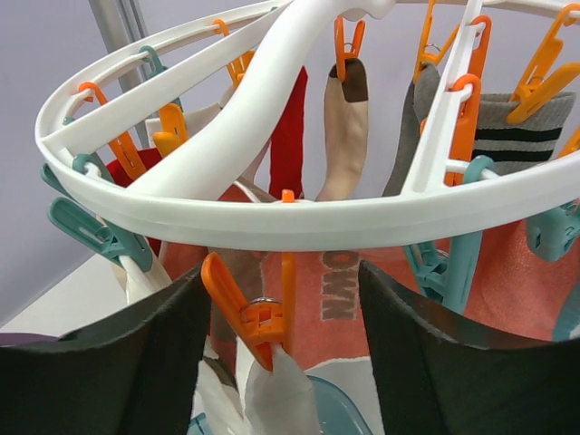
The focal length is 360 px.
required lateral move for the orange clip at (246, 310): left
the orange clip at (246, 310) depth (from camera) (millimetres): 130
